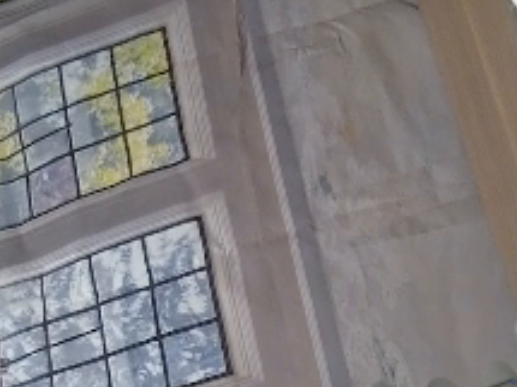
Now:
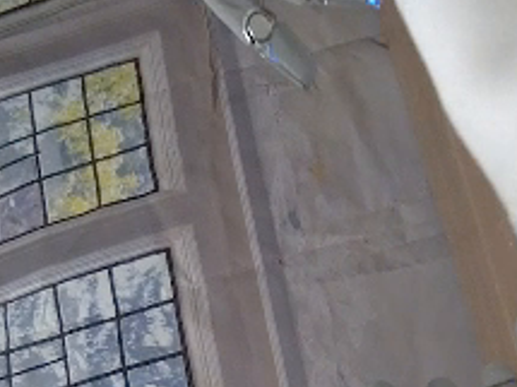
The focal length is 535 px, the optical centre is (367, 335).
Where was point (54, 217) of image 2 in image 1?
[87, 189]
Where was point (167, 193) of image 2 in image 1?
[197, 161]
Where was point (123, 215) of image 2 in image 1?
[155, 184]
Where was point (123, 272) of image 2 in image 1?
[156, 241]
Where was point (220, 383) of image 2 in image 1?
[254, 349]
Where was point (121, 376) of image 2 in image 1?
[156, 344]
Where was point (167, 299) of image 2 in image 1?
[199, 267]
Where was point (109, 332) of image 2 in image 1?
[143, 301]
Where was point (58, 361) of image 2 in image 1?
[94, 331]
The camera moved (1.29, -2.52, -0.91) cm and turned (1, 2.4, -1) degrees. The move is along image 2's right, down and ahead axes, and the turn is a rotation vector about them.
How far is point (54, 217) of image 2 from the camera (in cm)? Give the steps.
In image 1: (87, 189)
Lens distortion: small, but non-square pixels can throw off triangulation
Depth by eye: about 61.9 cm
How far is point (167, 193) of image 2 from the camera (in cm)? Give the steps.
In image 1: (197, 161)
Lens distortion: small, but non-square pixels can throw off triangulation
Depth by eye: about 60.8 cm
